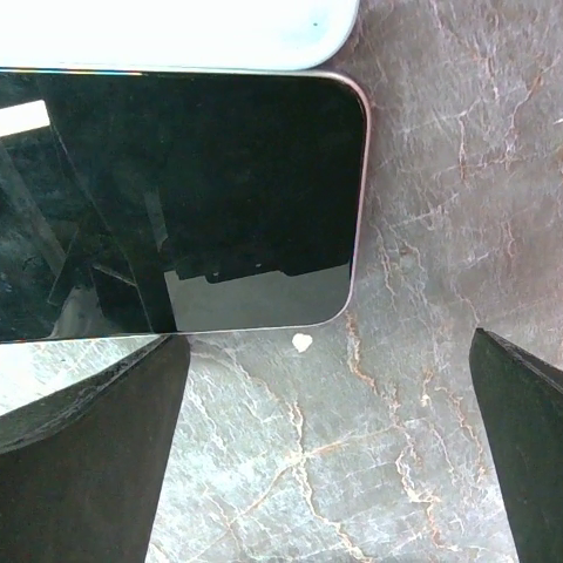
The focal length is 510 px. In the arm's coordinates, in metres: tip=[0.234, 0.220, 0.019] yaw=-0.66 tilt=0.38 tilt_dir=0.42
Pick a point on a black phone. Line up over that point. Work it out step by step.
Black phone: at (74, 201)
Where the gripper would land: (321, 322)
Gap right in the picture ≈ -0.059 m
Gap up in the picture ≈ 0.048 m
Picture right, in the arm's axes = (cos(yaw), sin(yaw)) = (cos(-0.66), sin(-0.66)) = (0.790, -0.613)
Picture up, in the arm's axes = (-sin(yaw), cos(yaw)) = (0.613, 0.790)
Move = gap right × picture right + gap up × picture up = -0.059 × (0.790, -0.613) + 0.048 × (0.613, 0.790) = (-0.017, 0.074) m
Target = tip + move = (0.234, 0.220) + (-0.017, 0.074) = (0.217, 0.294) m
Length of the move = √((-0.017)² + 0.074²) = 0.076 m
Lined up already (within 0.02 m)? 0.076 ≥ 0.02, so no
